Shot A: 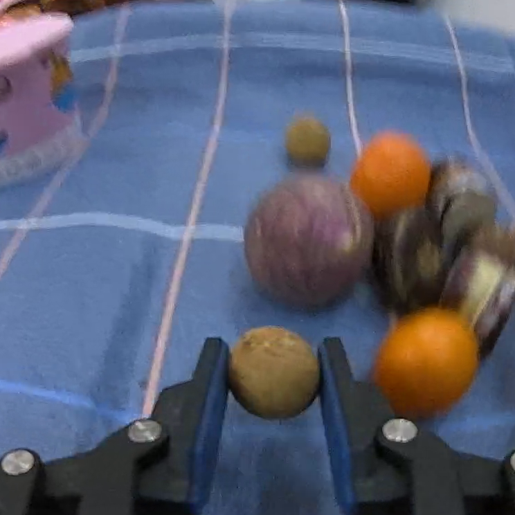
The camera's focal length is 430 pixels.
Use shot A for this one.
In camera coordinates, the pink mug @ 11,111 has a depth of 0.20 meters.
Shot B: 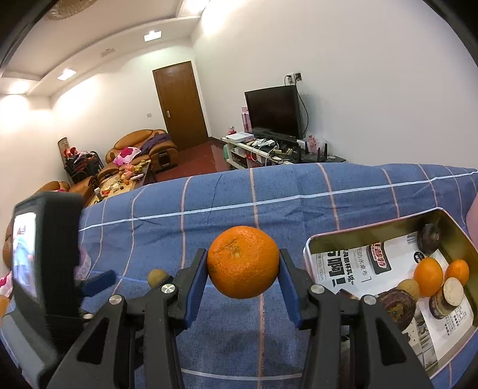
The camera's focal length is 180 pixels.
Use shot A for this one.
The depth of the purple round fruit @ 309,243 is 0.14 meters.
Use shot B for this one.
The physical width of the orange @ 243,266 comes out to 0.04 meters.
